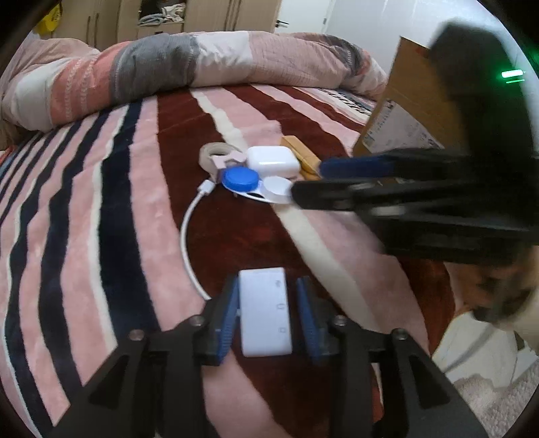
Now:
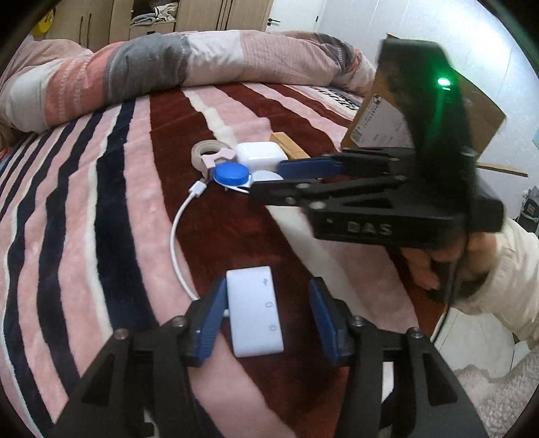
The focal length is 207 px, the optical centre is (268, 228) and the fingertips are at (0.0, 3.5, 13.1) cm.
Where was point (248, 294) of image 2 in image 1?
[261, 295]
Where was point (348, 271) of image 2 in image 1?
[359, 281]
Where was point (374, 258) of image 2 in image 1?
[385, 268]
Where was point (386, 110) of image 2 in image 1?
[399, 114]
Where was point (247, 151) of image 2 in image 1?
[257, 155]
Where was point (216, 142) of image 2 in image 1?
[226, 145]
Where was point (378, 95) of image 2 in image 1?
[391, 99]
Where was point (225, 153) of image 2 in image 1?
[235, 156]
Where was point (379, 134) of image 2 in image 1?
[392, 139]
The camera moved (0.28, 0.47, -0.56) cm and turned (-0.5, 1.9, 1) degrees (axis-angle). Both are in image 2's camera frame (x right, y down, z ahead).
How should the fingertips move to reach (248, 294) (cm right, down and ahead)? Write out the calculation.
Match in image 1: (261, 295)
Lens distortion: too large to triangulate
Estimated depth: about 11.5 cm
Right of the camera: about -1.2 cm
Down from the camera: about 3.8 cm
From the fingertips = (right, down, depth) - fingertips = (-1.2, 3.8, 11.5) - (0.0, 3.5, 13.1) = (-1.2, 0.3, -1.6) cm
Between the fingers? yes
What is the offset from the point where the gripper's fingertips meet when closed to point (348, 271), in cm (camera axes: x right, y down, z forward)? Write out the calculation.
Match in image 1: (359, 281)
Lens distortion: small
With the camera's turn undone = (359, 281) rotated by (0.5, -1.9, -1) degrees = (352, 277)
Disparity in y = 277 - 271 = 6 px, too small to triangulate
Estimated depth: about 14.8 cm
Right of the camera: about 6.1 cm
Down from the camera: about 3.3 cm
From the fingertips = (right, down, depth) - fingertips = (6.1, 3.3, 14.8) - (0.0, 3.5, 13.1) = (6.1, -0.2, 1.7) cm
Between the fingers? no
